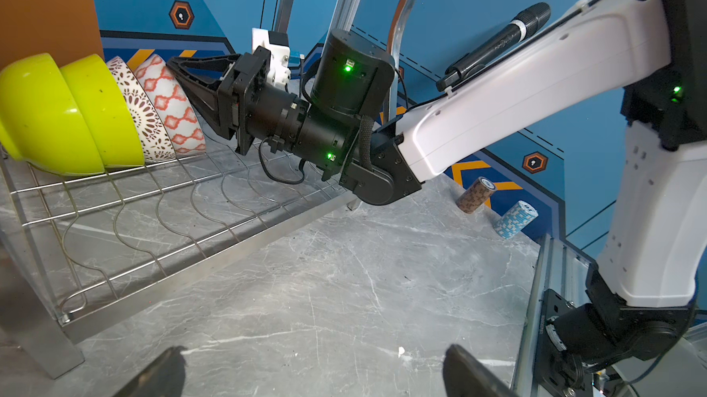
How much left-right adjustment before the fingers are lined up with the lime-green round bowls at 36,110? (in cm) Just the number. Count right as positive.
-23.4

Suppose you drive the end effector forward by 9.4 cm. Would you still come up short of the lime-green round bowls at 36,110? (yes/no)
yes

Looking through the gripper camera, what's the vertical distance between the gripper's aim line and the lime-green round bowls at 36,110? (in cm) Just the number. Positive means up.
+5.6

